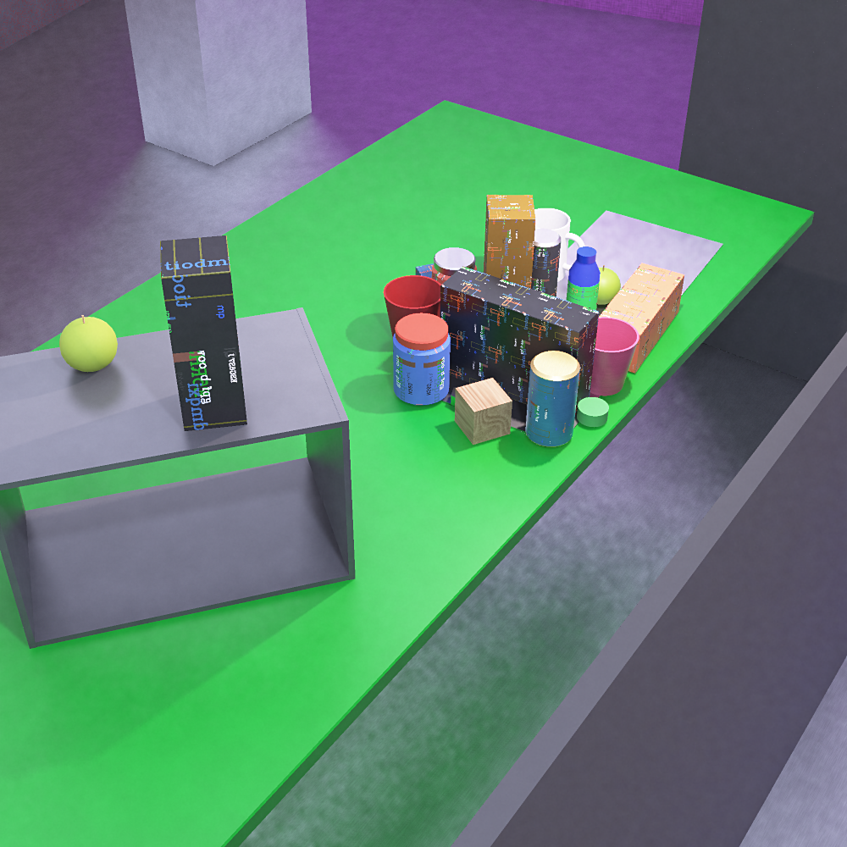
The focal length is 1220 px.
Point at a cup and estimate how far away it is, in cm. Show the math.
Pixel: (612, 362)
Opposite edges: (610, 394), (619, 320)
Size in pixels = sqrt((619 - 610)^2 + (394 - 320)^2) = 75 px
Actual size ≈ 11.0 cm
Distance from the camera = focal length * actual size / size in pixels = 1220 * 11.0 / 75 = 178.9 cm
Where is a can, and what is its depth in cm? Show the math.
Pixel: (552, 398)
Opposite edges: (548, 447), (556, 350)
Size in pixels = sqrt((556 - 548)^2 + (447 - 350)^2) = 97 px
Actual size ≈ 13.4 cm
Distance from the camera = focal length * actual size / size in pixels = 1220 * 13.4 / 97 = 168.5 cm
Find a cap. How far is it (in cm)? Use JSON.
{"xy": [592, 412], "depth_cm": 171.7}
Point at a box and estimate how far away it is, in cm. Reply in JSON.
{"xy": [647, 306], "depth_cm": 183.5}
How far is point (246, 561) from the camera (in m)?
1.51
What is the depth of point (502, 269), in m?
1.81
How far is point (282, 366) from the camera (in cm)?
141.7
